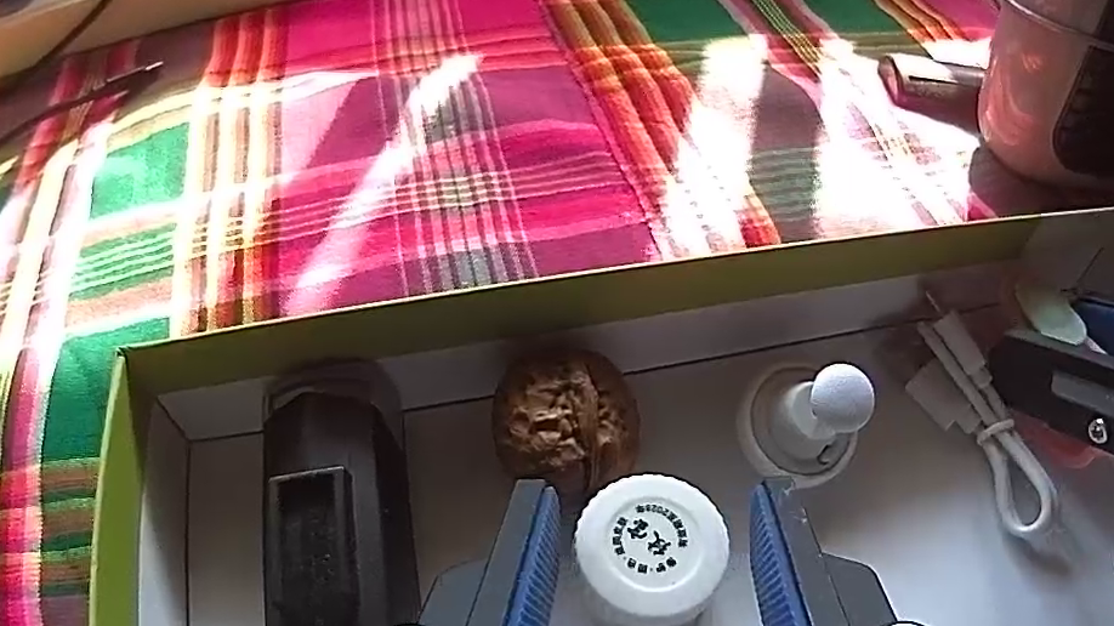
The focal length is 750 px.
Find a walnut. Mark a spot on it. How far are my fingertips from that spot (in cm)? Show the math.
Where the fingertips would meet: at (651, 505), depth ≈ 13.1 cm
Walnut: at (562, 408), depth ≈ 13.1 cm
Forward = object depth − fingertip depth = 13.1 − 13.1 = 0.0 cm
Right of the fingertips ≈ -1.6 cm
Down from the fingertips ≈ -1.8 cm
Distance = √(forward² + right² + down²) = √(0.0² + (-1.6)² + (-1.8)²) = 2.4 cm
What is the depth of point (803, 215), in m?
0.202
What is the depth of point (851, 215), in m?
0.206
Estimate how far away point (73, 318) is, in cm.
15.4
